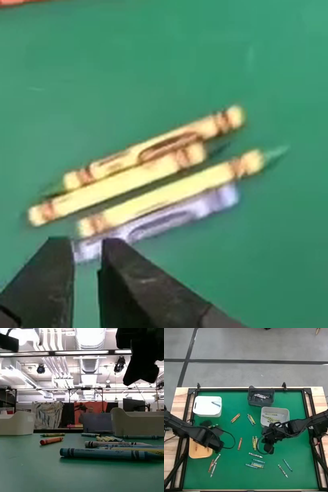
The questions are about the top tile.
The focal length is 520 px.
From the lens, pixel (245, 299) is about 8.4 inches away.
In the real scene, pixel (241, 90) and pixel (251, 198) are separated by 1.8 inches, point to point.
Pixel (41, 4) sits 9.9 inches from the camera.
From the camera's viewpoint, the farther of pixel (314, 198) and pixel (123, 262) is pixel (314, 198).
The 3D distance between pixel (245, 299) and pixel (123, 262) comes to 5.2 inches.
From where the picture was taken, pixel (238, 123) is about 8.9 inches away.
